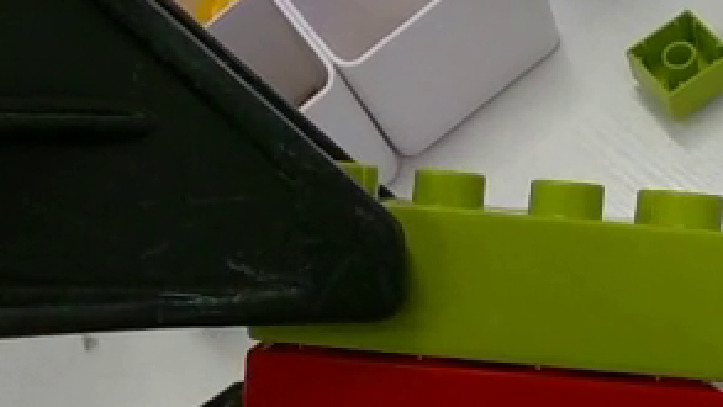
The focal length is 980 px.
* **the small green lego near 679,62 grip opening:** 4 cm
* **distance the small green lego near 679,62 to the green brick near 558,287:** 30 cm
